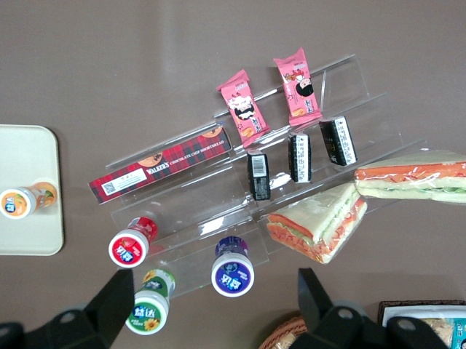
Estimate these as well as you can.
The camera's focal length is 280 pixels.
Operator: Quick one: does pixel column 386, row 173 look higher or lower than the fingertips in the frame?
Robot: higher
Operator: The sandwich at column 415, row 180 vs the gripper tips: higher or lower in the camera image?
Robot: higher
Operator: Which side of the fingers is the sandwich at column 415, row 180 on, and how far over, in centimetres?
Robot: right: 24.5 centimetres
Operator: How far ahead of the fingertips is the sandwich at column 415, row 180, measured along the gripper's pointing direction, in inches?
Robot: 8.6 inches
